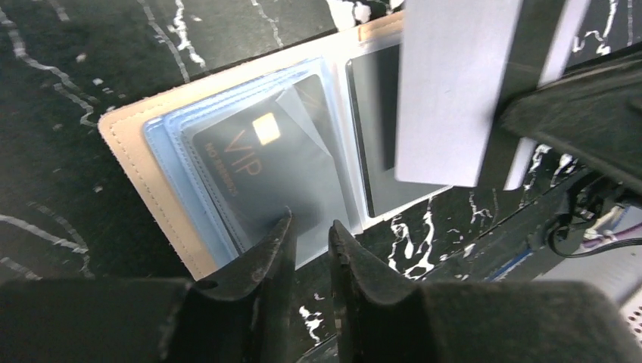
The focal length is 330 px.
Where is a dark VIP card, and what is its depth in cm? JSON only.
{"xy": [268, 172], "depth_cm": 13.9}
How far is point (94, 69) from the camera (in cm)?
10.0
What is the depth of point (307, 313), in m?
0.20
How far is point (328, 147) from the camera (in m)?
0.15
